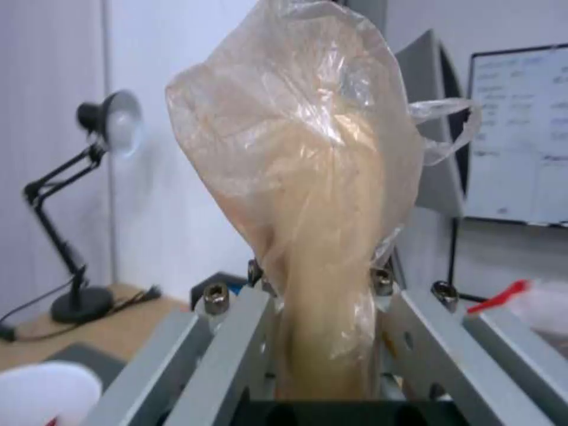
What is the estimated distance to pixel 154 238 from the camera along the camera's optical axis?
0.904 metres

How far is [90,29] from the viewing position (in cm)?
90.3

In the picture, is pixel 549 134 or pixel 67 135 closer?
pixel 67 135

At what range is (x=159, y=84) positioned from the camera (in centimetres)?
83.8

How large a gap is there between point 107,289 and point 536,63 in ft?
9.299

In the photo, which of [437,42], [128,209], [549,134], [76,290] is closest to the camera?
[76,290]

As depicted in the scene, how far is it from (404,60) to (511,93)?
124.5 centimetres

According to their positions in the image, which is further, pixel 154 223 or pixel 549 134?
pixel 549 134

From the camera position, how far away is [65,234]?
991mm

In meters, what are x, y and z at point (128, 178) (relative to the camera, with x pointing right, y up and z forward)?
(-0.502, 0.083, 0.923)

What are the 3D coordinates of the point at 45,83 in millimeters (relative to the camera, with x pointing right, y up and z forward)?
(-826, 336, 988)

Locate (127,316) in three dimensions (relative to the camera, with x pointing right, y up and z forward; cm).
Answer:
(-43.2, -21.4, 78.7)

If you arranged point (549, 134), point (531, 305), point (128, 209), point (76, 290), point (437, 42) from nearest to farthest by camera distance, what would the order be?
point (531, 305), point (76, 290), point (128, 209), point (437, 42), point (549, 134)

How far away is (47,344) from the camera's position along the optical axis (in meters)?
0.667

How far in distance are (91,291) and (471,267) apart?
2.786 meters

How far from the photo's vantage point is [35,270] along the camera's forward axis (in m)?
1.085

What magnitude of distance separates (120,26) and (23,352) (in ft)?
2.316

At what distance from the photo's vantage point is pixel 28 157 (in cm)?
105.2

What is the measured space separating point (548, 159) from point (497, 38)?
2.601 feet

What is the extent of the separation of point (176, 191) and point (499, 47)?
8.545 feet

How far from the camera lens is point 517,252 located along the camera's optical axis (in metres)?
2.387

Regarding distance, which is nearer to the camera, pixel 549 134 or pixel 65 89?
pixel 65 89

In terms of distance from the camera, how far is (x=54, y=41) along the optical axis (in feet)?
3.146
